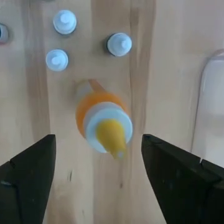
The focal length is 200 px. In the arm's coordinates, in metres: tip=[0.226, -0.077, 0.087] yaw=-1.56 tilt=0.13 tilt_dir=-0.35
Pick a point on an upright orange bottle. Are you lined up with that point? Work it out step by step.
Upright orange bottle: at (102, 123)
Where the gripper would land: (103, 145)
Gap right in the image ≈ -0.001 m
Gap up in the image ≈ 0.013 m
Image right, in the arm's axes = (cos(yaw), sin(yaw)) = (cos(-1.56), sin(-1.56)) = (0.011, -1.000)
Image up, in the arm's axes = (-sin(yaw), cos(yaw)) = (1.000, 0.011)
Move = gap right × image right + gap up × image up = -0.001 × (0.011, -1.000) + 0.013 × (1.000, 0.011) = (0.013, 0.001) m
New position = tip + move = (0.226, -0.077) + (0.013, 0.001) = (0.239, -0.076) m
Length of the move = √(0.013² + 0.001²) = 0.013 m
Lined up (within 0.02 m)? 0.013 < 0.02, so yes
